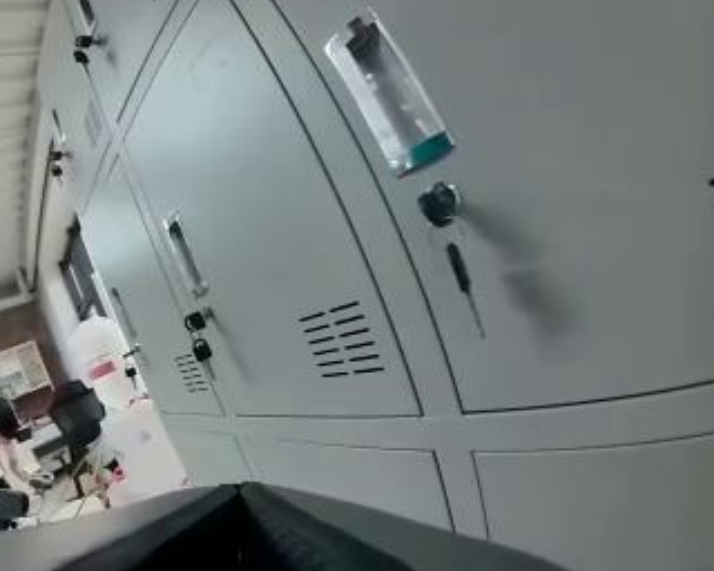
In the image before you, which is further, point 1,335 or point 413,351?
point 1,335

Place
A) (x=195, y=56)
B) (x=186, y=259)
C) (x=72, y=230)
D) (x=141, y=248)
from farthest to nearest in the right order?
(x=72, y=230)
(x=141, y=248)
(x=186, y=259)
(x=195, y=56)

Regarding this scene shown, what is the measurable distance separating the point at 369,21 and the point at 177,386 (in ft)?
1.76

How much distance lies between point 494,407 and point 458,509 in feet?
0.35

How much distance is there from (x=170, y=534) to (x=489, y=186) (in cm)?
21.5

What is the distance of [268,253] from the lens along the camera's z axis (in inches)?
11.75

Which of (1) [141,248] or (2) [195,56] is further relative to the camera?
(1) [141,248]

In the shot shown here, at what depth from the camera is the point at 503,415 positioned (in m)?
0.22

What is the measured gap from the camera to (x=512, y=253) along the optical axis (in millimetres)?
201

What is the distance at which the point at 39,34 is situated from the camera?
1.05 metres

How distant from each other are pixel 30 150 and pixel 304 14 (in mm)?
2782

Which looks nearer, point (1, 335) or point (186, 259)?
point (186, 259)

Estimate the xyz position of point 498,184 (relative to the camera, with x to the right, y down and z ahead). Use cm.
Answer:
(8.1, -5.7, 19.5)

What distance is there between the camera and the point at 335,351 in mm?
288

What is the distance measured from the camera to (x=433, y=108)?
0.20 meters

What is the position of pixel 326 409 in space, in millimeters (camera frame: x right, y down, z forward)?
(-25, 117, 310)

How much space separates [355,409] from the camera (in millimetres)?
291

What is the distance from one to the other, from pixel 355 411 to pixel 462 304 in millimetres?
136

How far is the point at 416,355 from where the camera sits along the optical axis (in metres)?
0.25

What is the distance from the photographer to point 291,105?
24.4 cm

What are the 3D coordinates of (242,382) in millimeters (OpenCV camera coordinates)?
(-133, 117, 375)

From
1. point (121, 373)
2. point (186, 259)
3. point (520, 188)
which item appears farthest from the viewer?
point (121, 373)

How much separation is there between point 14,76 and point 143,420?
2.17m
